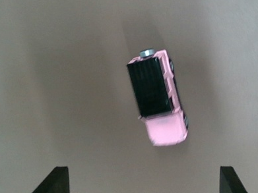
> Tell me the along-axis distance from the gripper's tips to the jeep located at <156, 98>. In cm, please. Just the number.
11.9
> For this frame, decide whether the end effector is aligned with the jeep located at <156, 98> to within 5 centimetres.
Yes.
